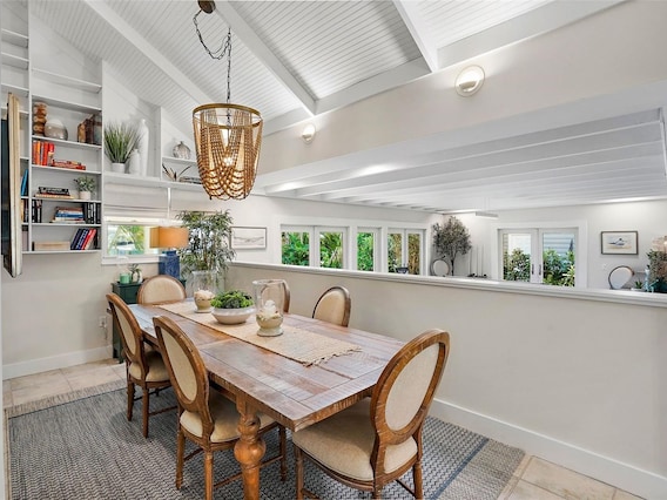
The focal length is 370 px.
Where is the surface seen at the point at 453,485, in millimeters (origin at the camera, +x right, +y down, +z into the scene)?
(666, 1304, 2053)

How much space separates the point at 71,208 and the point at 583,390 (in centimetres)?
466

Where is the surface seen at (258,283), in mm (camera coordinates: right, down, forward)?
(-489, 219, 2419)

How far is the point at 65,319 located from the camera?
401 centimetres

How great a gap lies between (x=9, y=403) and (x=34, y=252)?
1.36m

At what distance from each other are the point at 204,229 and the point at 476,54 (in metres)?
3.41

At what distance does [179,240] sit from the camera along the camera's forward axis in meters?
3.73

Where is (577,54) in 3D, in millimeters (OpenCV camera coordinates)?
(1359, -1092, 2073)

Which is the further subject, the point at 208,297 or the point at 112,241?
the point at 112,241

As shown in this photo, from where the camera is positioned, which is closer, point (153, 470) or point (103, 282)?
point (153, 470)

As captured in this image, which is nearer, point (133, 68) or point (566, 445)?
point (566, 445)

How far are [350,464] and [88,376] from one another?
3.43 m

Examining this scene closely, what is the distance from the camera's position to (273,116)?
3978 mm

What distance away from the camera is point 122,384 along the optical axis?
3.52 metres

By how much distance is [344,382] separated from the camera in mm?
1656

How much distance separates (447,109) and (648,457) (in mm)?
2358

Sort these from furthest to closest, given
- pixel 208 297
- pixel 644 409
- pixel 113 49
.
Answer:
pixel 113 49 > pixel 208 297 > pixel 644 409

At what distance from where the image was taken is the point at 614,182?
509 cm

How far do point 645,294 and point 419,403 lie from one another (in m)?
1.45

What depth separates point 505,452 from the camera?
2.36 metres

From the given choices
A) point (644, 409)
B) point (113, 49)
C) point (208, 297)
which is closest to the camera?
point (644, 409)

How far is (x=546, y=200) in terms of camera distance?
6772mm

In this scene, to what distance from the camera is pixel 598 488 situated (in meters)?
2.04
